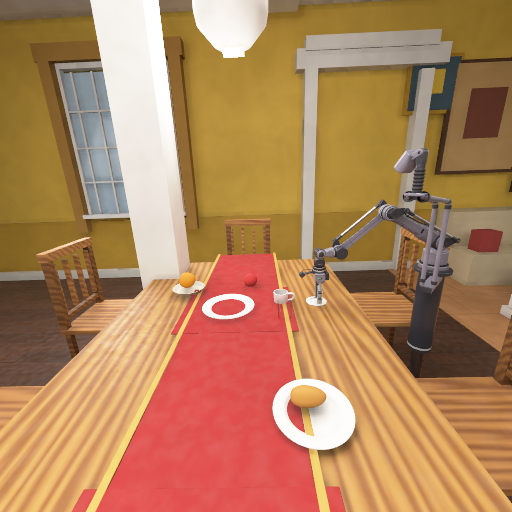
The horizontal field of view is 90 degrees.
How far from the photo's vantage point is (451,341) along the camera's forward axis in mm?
2144

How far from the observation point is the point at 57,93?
3.13m

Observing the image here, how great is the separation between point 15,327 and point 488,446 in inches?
144.55

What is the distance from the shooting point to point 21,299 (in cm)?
323.1

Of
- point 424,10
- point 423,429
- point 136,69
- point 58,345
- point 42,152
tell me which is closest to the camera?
point 423,429

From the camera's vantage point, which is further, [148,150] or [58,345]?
[58,345]

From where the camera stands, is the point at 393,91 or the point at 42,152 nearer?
the point at 393,91

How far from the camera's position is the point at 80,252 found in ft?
12.48

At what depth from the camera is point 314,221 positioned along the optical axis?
11.903 feet

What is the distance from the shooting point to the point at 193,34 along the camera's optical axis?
3.01m

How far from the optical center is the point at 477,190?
350.6 cm

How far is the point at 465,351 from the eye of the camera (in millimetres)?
2021

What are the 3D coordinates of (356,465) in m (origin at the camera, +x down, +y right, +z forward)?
(0.473, 0.227, 0.578)

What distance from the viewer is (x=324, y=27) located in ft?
9.78

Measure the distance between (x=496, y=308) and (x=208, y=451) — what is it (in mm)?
3232

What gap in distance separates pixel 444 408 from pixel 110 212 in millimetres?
3998

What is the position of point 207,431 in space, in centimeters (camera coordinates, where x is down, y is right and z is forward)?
(45.2, -12.5, 65.9)

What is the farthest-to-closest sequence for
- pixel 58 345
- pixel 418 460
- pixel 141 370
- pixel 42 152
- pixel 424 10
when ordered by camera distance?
pixel 42 152 > pixel 424 10 > pixel 58 345 > pixel 141 370 > pixel 418 460

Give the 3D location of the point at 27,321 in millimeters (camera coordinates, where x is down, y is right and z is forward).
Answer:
(692, -2415, 2707)

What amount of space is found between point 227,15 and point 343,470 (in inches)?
71.47

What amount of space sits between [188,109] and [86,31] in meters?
1.40

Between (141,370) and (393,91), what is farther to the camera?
(393,91)

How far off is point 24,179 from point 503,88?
6233 millimetres
